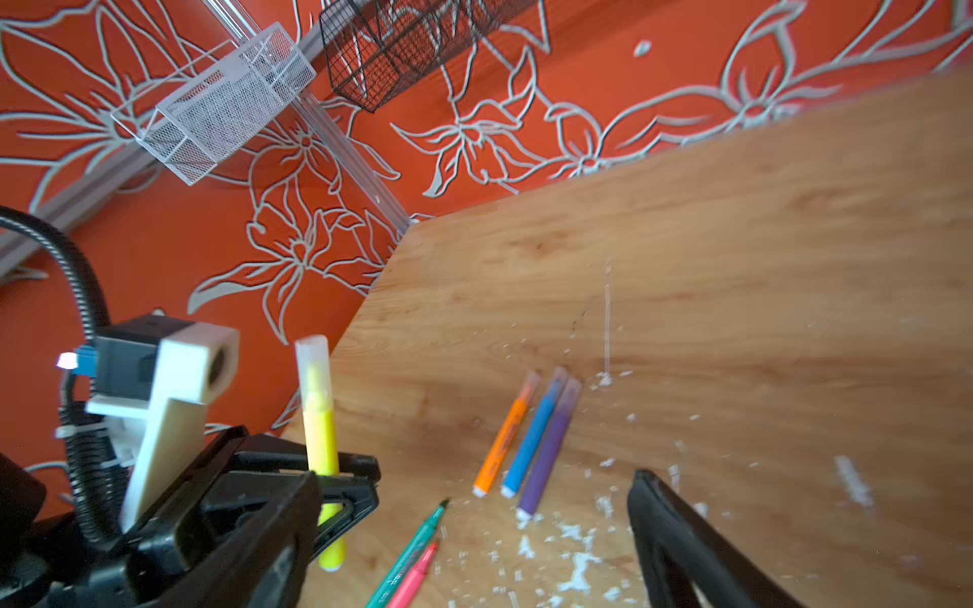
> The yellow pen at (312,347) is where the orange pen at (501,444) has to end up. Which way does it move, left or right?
left
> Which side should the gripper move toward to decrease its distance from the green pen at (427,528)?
left
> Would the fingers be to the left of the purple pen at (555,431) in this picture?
Yep
